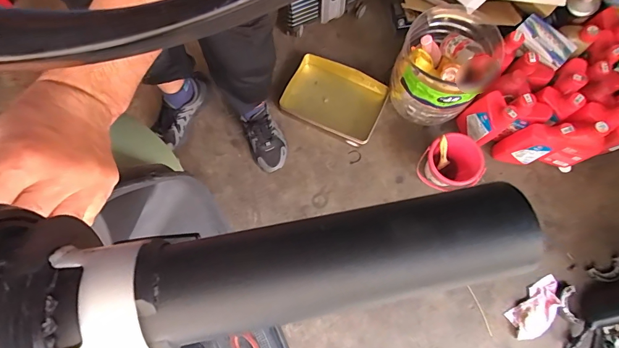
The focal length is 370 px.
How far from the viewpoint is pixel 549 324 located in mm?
1055

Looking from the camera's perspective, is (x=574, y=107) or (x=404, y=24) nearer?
(x=574, y=107)

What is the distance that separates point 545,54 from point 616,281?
2.258 ft

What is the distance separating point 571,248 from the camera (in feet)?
3.72

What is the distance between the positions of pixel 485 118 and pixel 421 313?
58.3 cm

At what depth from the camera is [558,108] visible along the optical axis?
1.01 m

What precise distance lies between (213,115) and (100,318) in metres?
1.23

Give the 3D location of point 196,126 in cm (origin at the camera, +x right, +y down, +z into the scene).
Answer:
(-38.9, -16.2, 126.6)

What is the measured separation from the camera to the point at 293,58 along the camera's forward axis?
129.3 centimetres

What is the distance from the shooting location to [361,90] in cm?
123.4

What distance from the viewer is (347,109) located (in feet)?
4.04

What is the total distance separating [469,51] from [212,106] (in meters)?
0.81

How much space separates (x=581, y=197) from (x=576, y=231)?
106mm

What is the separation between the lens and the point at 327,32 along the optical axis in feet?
4.32

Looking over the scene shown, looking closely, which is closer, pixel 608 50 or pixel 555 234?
pixel 608 50

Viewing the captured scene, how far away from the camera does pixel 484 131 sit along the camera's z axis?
1.07 metres

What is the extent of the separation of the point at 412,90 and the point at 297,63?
1.458ft

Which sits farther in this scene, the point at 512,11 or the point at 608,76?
the point at 512,11

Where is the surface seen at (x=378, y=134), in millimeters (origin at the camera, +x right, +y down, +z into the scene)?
(241, -139, 1293)

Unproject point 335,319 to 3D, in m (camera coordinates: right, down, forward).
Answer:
(0.074, 0.423, 1.069)

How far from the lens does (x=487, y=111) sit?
40.53 inches
